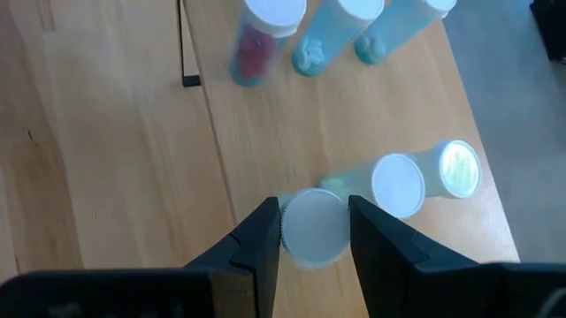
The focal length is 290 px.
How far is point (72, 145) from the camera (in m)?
0.257
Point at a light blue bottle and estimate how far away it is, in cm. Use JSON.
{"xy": [408, 16], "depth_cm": 15.6}
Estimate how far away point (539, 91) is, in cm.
188.0
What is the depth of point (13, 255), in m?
0.231
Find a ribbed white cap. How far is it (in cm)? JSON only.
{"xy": [274, 16], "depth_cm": 11.3}
